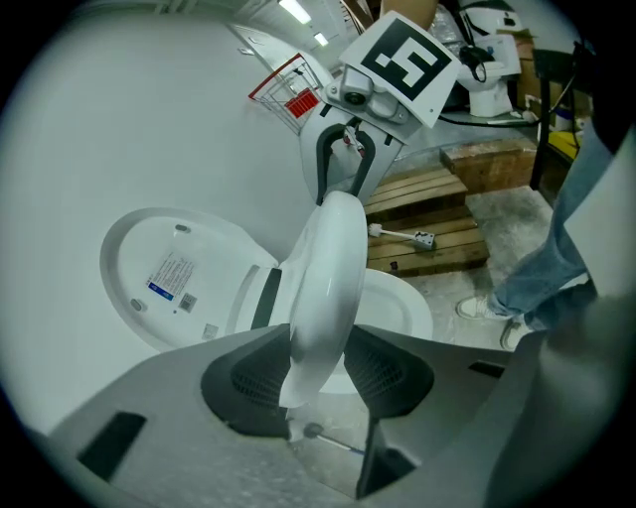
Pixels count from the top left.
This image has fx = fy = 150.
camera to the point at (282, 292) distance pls Approximately 477 millimetres.
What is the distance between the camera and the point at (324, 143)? About 144 millimetres.
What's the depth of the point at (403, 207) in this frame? Maybe 784 millimetres.
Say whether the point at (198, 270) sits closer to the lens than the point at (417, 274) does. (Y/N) Y.
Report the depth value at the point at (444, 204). It's about 690 millimetres away.
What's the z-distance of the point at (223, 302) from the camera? That's 419 millimetres.
